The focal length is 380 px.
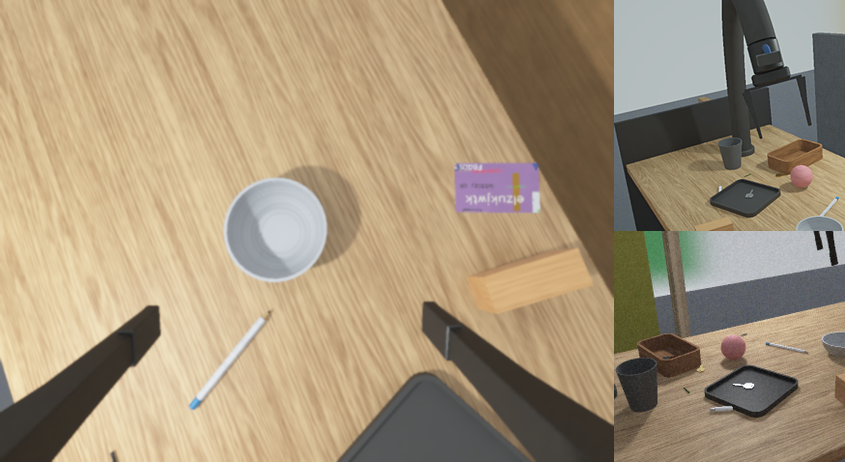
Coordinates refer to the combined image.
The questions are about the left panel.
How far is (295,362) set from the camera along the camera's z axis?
41.6 centimetres

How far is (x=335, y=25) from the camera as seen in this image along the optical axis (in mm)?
455

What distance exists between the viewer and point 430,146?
1.398 ft

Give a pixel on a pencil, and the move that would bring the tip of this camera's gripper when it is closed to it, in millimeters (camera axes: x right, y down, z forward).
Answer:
(228, 361), offset (-79, 105, 256)

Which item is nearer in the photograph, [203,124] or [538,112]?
[203,124]

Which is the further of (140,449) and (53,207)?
(53,207)

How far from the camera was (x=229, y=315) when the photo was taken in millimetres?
429

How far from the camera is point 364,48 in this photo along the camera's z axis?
0.448 metres

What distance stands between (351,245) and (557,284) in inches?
7.69

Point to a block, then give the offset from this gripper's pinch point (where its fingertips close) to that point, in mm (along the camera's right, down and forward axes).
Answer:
[529,280], offset (210, 9, 190)

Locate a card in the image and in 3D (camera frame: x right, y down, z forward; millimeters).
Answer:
[497, 188], at (205, -46, 412)

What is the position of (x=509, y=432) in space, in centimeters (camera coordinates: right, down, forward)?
(20.3, 20.2, 38.5)

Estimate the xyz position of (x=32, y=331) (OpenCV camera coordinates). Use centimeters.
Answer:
(-32.5, 11.9, 45.3)

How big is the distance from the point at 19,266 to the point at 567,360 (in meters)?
0.622

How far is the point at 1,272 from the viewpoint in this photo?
0.467 meters

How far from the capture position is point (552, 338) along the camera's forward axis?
15.36 inches

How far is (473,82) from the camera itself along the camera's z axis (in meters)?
0.429

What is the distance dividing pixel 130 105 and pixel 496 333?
1.624ft

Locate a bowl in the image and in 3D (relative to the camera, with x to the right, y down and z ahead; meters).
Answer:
(275, 229), at (-0.035, -0.002, 0.431)

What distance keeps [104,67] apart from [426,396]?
0.539m

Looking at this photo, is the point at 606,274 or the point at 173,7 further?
the point at 606,274
